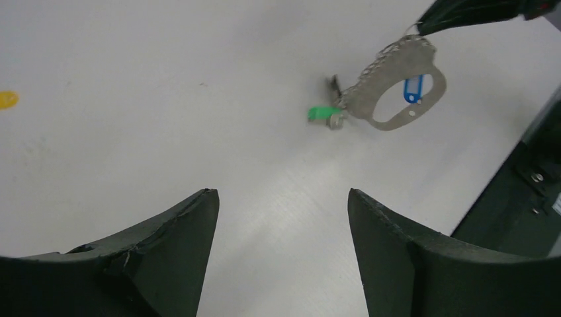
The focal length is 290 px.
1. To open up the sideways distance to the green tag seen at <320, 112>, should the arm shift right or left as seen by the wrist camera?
left
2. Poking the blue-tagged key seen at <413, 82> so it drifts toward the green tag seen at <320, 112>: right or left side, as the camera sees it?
right
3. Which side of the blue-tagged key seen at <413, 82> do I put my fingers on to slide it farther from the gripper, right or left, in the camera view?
left
